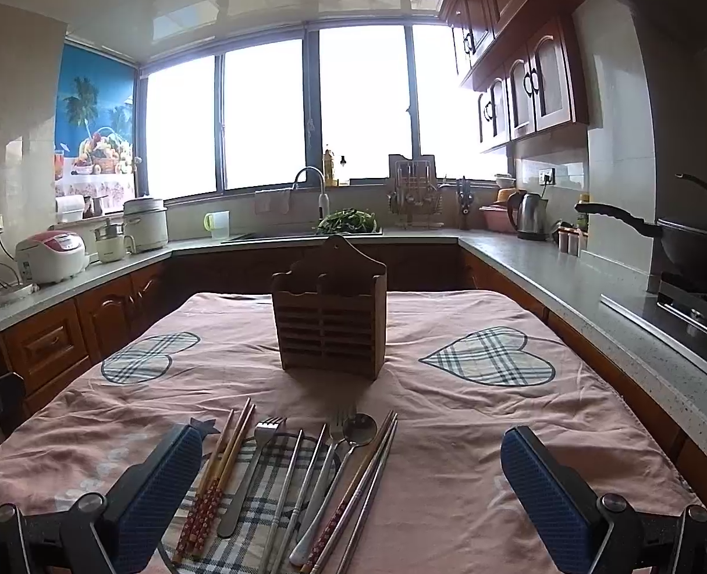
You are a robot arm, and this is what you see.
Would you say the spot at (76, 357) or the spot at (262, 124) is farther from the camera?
The spot at (262, 124)
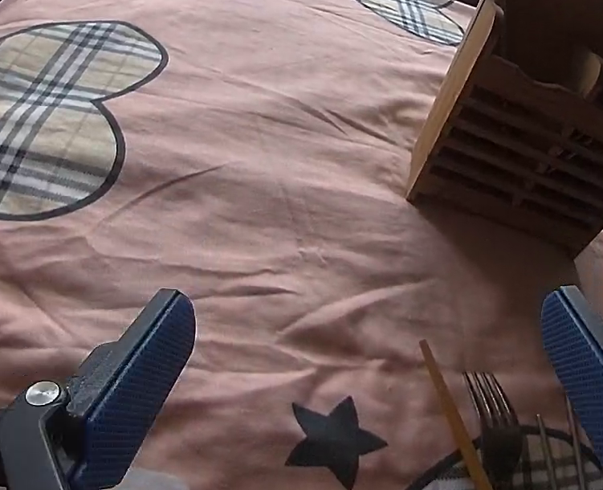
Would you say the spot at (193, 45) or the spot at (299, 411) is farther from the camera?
The spot at (193, 45)
